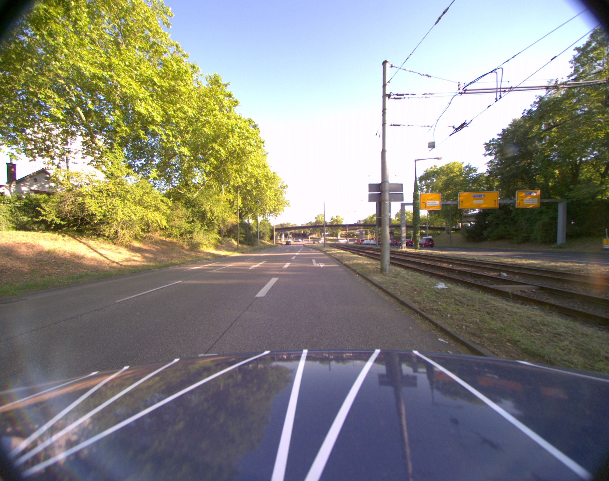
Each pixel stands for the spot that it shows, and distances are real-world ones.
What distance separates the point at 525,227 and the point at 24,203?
54.9 meters

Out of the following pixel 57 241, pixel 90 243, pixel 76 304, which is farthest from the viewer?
pixel 90 243

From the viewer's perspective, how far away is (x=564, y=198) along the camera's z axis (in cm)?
2703

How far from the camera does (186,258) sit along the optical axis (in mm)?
18843

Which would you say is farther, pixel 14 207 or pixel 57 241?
pixel 14 207

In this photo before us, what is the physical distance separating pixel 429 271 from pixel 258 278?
8354 mm

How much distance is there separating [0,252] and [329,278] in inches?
596

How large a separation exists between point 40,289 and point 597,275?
804 inches

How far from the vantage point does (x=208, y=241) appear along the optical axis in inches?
1079

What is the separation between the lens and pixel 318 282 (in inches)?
322

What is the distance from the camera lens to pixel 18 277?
28.5 feet

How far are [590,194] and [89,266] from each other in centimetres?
4395

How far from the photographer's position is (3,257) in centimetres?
966

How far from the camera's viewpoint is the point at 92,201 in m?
13.1

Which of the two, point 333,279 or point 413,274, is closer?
point 333,279

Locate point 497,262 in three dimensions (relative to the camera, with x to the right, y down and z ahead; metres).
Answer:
(11.14, 1.14, 12.43)

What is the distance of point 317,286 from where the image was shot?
25.1ft

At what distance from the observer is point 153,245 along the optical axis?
64.1 feet

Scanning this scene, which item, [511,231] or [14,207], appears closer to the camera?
[14,207]

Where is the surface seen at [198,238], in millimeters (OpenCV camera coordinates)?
(-12282, -548, 24457)

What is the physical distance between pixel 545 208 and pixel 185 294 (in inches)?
1726

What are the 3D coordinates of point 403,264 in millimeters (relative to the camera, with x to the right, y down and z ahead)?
(6331, 1381, 13889)

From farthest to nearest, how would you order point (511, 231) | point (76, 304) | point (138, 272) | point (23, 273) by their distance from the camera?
point (511, 231) > point (138, 272) > point (23, 273) > point (76, 304)
